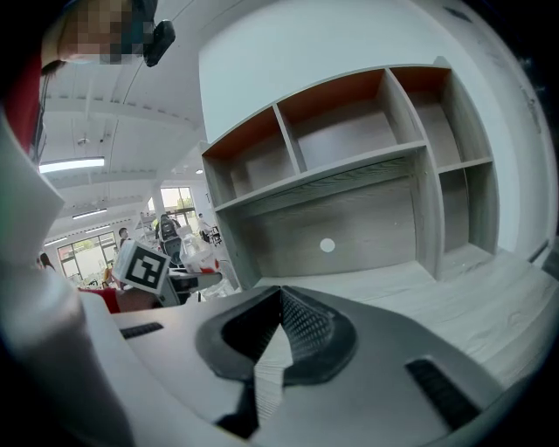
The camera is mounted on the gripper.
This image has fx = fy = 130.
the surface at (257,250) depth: 55 centimeters.
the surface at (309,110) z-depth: 31 centimeters.
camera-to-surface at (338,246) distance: 41 centimeters.
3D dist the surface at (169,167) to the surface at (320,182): 352 centimeters.
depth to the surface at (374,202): 34 centimeters.
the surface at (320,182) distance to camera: 38 centimeters.
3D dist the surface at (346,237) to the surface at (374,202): 14 centimeters.
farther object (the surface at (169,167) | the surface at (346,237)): The surface at (169,167).
